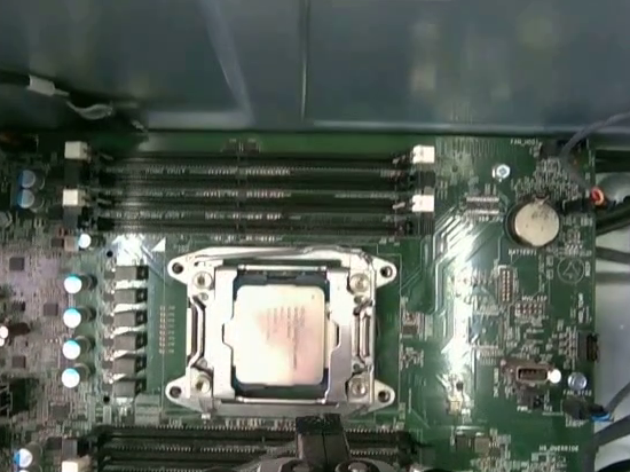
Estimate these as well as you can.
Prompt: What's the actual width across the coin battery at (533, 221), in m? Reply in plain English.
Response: The real-world width of the coin battery at (533, 221) is close to 0.022 metres.

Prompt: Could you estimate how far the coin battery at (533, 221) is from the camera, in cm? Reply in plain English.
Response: The distance from the camera to the coin battery at (533, 221) is 20.0 centimetres.

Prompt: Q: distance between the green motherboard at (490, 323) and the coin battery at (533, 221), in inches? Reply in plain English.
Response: The estimated distance from the coin battery at (533, 221) to the green motherboard at (490, 323) is 1.9 inches.

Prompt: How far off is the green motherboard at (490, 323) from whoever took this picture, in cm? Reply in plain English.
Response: The green motherboard at (490, 323) lies at roughly 20.5 centimetres from the camera.

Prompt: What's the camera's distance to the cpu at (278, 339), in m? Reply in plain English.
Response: The cpu at (278, 339) lies at roughly 0.197 metres from the camera.

